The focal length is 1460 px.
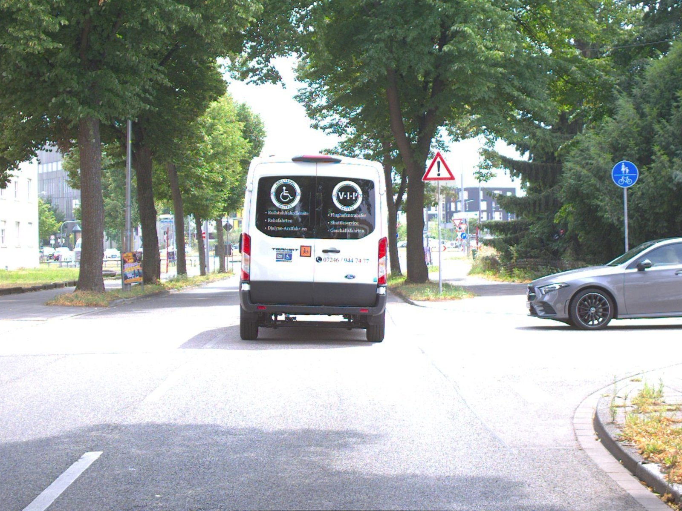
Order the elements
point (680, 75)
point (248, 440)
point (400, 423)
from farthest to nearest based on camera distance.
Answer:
point (680, 75) → point (400, 423) → point (248, 440)

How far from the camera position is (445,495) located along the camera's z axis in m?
8.45

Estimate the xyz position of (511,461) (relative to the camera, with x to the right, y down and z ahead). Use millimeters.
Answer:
(1142, 1370, 9790)

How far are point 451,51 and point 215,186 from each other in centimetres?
1653

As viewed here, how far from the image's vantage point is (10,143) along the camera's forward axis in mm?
44860

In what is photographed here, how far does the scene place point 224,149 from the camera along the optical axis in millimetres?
59231

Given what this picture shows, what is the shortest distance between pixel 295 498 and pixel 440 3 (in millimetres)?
32852

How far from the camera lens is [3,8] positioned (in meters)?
29.7

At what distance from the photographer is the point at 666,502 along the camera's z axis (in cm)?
840

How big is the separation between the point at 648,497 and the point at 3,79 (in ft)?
95.8

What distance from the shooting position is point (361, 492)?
340 inches

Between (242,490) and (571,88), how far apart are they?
1521 inches

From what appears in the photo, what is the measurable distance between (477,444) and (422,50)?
101 feet

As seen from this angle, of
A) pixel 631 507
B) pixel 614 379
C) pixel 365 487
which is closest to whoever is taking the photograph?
pixel 631 507

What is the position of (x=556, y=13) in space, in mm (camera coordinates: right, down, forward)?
(6819, -7616, 46218)

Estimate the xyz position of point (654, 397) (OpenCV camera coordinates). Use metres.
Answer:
(2.59, 1.16, 12.09)

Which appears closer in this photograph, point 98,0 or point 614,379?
point 614,379

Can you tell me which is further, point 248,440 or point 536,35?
point 536,35

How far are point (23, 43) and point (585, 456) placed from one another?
22428 millimetres

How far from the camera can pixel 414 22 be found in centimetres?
4070

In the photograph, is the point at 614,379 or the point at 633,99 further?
the point at 633,99

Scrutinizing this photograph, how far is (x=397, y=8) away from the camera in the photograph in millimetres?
40797

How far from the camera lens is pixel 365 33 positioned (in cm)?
4356
